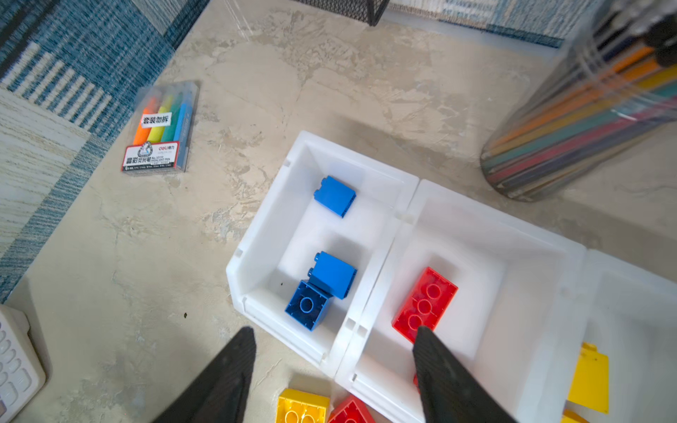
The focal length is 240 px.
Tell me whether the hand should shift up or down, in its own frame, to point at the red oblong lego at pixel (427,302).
down

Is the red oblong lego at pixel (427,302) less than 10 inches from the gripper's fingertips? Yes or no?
yes

